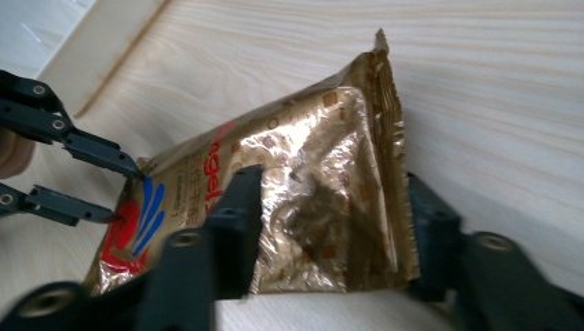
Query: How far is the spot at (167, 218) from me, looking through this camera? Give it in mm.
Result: 151 millimeters
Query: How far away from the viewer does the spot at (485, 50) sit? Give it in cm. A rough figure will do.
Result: 13 centimeters
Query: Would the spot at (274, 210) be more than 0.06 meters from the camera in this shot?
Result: yes
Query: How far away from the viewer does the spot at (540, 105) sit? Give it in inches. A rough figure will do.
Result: 4 inches
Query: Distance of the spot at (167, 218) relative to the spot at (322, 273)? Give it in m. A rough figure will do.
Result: 0.09 meters
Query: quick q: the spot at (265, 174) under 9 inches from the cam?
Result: yes
